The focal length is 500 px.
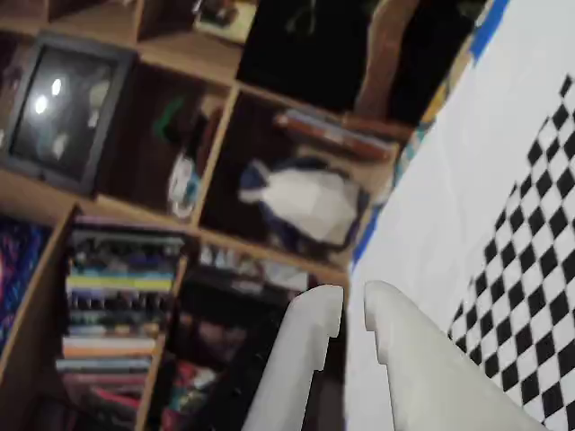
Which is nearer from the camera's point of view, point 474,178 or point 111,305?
point 474,178

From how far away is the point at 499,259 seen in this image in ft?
1.26

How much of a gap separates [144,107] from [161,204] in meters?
0.31

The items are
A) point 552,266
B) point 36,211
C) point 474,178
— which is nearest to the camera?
point 552,266

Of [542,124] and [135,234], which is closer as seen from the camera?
[542,124]

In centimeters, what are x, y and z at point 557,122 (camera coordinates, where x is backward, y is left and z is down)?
(-34.6, -18.7, -7.1)

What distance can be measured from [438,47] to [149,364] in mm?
964

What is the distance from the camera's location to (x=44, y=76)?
1.22 meters

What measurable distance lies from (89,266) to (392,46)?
35.86 inches

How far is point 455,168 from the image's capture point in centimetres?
52.1

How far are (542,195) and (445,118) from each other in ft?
0.87

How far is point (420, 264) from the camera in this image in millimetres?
543

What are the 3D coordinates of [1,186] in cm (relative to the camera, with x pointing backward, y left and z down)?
(-125.0, 103.3, -8.0)

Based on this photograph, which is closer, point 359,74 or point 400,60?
point 400,60

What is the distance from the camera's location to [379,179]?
1.47 meters

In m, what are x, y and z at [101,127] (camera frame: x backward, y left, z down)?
(-1.231, 0.616, -0.235)

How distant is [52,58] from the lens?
1.21m

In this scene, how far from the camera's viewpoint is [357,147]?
1.30 m

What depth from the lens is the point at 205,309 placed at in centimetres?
113.4

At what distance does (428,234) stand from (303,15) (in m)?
0.53

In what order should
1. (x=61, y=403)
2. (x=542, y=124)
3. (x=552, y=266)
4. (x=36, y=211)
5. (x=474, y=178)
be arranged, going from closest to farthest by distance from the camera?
(x=552, y=266) < (x=542, y=124) < (x=474, y=178) < (x=61, y=403) < (x=36, y=211)

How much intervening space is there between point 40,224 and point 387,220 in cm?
111.0

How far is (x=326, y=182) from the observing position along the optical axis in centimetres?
137.3
